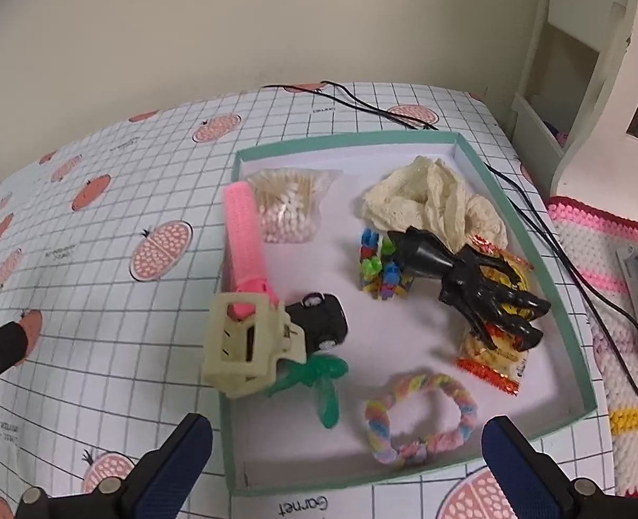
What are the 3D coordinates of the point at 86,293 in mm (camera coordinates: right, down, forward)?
(-234, 21, 264)

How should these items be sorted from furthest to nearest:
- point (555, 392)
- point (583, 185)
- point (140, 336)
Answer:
point (583, 185), point (140, 336), point (555, 392)

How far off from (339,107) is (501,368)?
0.376m

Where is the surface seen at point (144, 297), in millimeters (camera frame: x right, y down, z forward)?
(-151, 26, 252)

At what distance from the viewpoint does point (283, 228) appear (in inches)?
9.94

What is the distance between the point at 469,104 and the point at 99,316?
1.767 feet

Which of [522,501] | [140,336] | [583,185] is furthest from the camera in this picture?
[583,185]

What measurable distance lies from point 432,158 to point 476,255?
0.183 meters

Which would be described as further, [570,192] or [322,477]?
[570,192]

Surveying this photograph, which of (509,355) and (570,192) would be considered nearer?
(509,355)

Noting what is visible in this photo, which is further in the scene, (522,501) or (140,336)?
(140,336)

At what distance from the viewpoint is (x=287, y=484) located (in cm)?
15.5

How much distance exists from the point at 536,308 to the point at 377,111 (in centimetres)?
32.7

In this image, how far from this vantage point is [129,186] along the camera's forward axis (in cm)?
36.0

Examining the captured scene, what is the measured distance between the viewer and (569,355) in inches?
6.59

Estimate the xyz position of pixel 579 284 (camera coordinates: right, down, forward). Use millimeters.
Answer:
(228, 11, 220)

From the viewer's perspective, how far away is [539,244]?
0.251 m

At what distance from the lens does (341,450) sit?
0.166 m

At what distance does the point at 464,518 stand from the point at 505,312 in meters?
0.128

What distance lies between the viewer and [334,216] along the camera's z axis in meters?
0.277

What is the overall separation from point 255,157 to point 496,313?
0.259 m

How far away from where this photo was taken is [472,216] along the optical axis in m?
0.242

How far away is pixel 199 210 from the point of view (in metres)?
0.308
